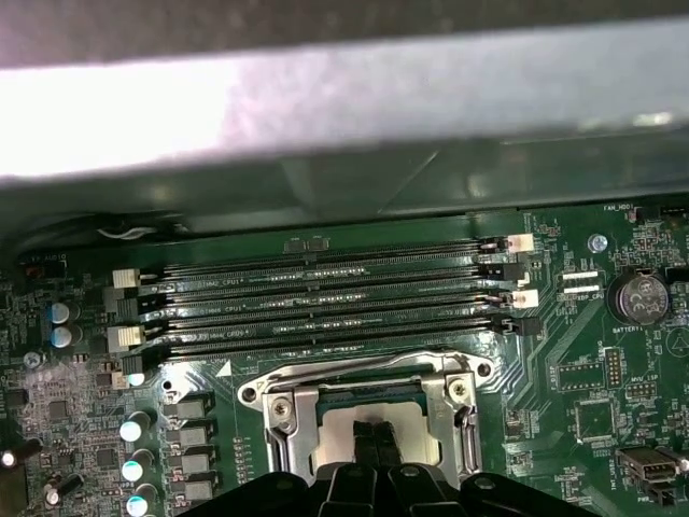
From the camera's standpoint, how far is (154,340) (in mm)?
161

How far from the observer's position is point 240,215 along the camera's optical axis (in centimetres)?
14.6

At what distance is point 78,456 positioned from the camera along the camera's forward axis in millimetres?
166

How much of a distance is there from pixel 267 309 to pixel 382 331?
0.046m

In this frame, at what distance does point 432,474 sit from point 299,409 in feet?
0.218

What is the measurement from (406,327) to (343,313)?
2.5cm

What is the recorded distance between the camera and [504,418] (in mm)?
172

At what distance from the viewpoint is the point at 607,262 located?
0.572 ft

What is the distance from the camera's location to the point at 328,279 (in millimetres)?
168

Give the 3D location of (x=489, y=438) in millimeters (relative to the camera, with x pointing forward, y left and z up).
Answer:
(172, -59, -71)

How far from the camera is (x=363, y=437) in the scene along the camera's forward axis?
0.146 metres

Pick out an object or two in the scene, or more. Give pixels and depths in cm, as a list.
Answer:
- cpu cover [289, 414]: 16.2 cm

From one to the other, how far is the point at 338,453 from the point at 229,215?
101 mm

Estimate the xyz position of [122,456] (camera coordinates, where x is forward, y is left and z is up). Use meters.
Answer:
(0.166, 0.088, -0.076)

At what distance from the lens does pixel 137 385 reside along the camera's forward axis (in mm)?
166
